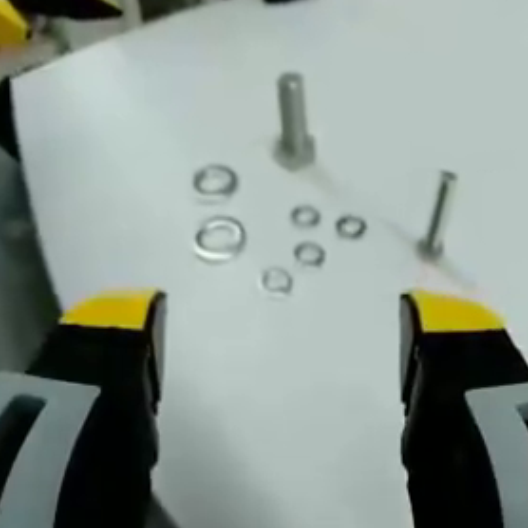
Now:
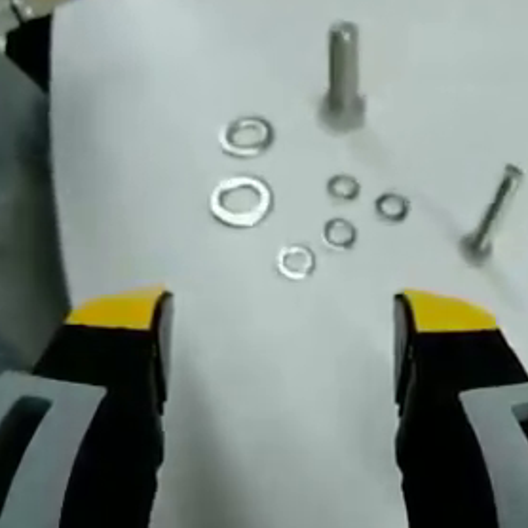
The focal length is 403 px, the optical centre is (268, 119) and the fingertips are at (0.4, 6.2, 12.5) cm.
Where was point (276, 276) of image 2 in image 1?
[258, 297]
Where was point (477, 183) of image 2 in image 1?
[421, 192]
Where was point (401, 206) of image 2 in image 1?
[359, 224]
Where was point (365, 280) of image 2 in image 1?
[338, 290]
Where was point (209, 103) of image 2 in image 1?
[174, 157]
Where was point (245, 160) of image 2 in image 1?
[215, 204]
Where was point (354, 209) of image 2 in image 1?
[318, 233]
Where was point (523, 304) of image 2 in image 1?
[480, 289]
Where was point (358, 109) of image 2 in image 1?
[308, 148]
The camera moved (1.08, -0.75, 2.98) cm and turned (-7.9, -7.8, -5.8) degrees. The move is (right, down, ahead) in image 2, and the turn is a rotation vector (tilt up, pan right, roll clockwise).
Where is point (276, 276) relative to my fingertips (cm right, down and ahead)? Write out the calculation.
In image 1: (258, 297)
Lens distortion: too large to triangulate
Depth by eye ~ 18.2 cm
Right of the camera ~ 0.4 cm
Down from the camera ~ 7.5 cm
From the fingertips = (right, down, depth) - fingertips = (0.4, 7.5, 18.2) - (0.4, 6.2, 12.5) = (0.0, 1.3, 5.7) cm
Between the fingers? no
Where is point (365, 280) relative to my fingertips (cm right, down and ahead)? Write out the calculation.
In image 1: (338, 290)
Lens distortion: too large to triangulate
Depth by eye ~ 17.5 cm
Right of the camera ~ 4.6 cm
Down from the camera ~ 7.6 cm
From the fingertips = (right, down, depth) - fingertips = (4.6, 7.6, 17.5) - (0.4, 6.2, 12.5) = (4.2, 1.4, 5.0) cm
Between the fingers? no
